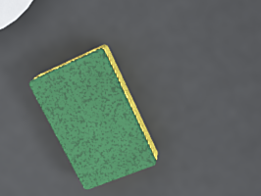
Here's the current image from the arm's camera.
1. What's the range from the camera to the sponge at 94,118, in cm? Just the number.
40.3
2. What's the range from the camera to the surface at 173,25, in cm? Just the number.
39.8
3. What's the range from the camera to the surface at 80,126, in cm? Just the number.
40.7
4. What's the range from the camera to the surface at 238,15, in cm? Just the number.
39.0
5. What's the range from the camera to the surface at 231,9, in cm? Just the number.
38.9
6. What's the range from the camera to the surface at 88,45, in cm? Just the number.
41.1
